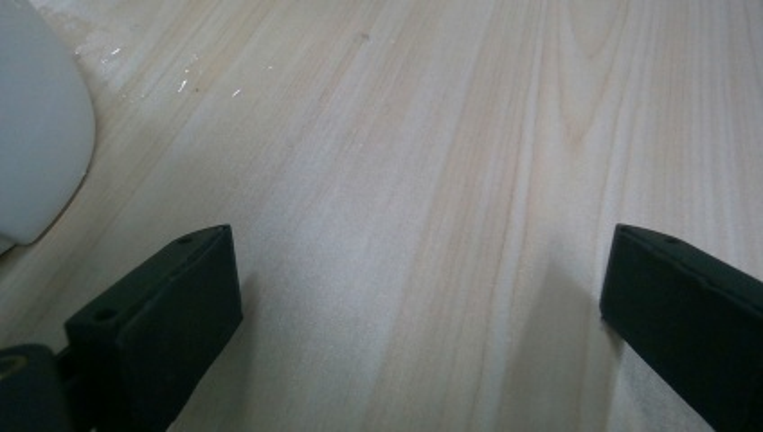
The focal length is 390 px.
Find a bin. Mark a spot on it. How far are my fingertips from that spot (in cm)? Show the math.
Where the fingertips would meet: pixel (415, 242), depth: about 11.4 cm
Bin: pixel (36, 135), depth: about 9.5 cm
Ahead = object depth - fingertip depth = 9.5 - 11.4 = -1.9 cm
Right of the fingertips: about -9.4 cm
Down from the fingertips: about -2.7 cm
Distance = sqrt(ahead^2 + right^2 + down^2) = sqrt((-1.9)^2 + (-9.4)^2 + (-2.7)^2) = 10.0 cm
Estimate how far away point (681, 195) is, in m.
0.115
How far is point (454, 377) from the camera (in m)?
0.091
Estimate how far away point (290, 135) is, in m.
0.123
